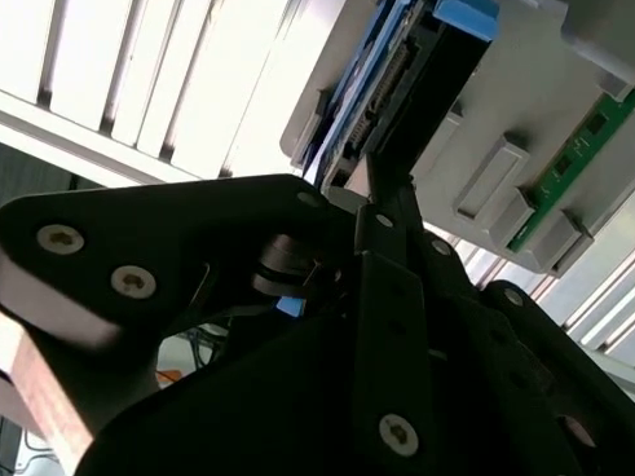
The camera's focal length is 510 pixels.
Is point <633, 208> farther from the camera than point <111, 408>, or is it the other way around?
point <633, 208>

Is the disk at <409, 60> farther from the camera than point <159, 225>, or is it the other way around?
disk at <409, 60>

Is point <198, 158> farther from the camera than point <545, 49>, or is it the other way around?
point <198, 158>

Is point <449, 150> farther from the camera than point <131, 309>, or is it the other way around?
point <449, 150>

